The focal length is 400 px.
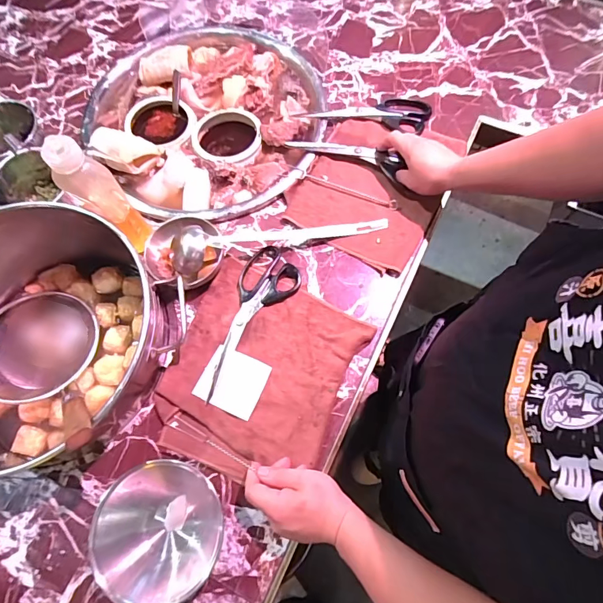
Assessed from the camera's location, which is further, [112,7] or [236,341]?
[112,7]

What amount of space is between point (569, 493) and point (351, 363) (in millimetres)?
370

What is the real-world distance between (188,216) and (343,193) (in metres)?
0.258

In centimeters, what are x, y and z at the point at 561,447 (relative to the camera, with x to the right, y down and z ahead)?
(15.1, 8.5, 23.5)

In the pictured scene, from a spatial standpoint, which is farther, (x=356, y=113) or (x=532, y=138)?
(x=356, y=113)

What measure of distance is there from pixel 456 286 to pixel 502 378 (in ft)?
4.164

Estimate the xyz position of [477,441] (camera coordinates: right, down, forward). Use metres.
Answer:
(0.130, 0.103, 0.299)

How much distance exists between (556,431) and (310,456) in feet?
1.159

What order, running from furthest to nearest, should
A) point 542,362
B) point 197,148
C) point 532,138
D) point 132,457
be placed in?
1. point 197,148
2. point 132,457
3. point 532,138
4. point 542,362

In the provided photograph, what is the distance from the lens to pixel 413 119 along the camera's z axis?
0.718m

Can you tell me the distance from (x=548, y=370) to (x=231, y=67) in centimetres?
77.2

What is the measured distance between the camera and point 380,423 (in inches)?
52.16

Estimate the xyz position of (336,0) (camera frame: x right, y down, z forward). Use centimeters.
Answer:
(7.4, -63.6, 85.7)

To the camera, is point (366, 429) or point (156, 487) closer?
point (156, 487)

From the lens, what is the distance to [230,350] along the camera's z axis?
1.909 feet

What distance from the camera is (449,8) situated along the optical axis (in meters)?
0.845

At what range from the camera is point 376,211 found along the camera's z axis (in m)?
0.662

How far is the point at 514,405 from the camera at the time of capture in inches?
10.83

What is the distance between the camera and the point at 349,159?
0.691 meters

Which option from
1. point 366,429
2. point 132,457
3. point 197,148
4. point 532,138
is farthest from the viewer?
point 366,429

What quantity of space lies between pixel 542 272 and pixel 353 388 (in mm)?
308

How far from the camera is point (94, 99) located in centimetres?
75.3

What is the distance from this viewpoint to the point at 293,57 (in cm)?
78.8
